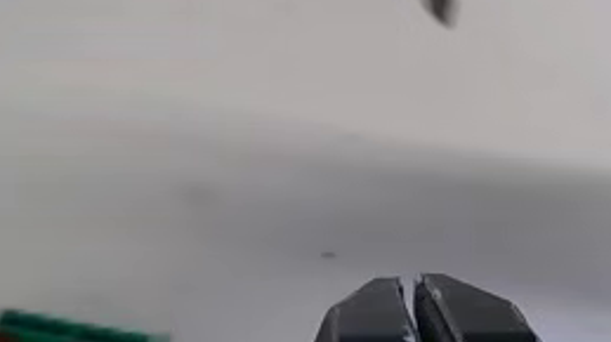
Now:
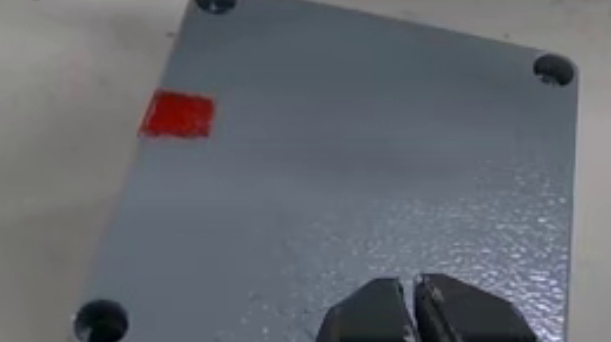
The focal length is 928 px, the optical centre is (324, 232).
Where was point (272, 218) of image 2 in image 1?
out of view
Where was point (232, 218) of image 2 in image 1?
out of view
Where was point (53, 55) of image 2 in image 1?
out of view
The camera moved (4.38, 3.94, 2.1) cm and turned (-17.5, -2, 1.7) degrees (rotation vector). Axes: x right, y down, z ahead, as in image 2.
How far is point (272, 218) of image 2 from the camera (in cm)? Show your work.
Match in image 1: out of view, so can't triangulate
Estimated depth ~ 14.3 cm
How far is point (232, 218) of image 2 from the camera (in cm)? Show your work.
Match in image 1: out of view, so can't triangulate
Estimated depth ~ 14.2 cm
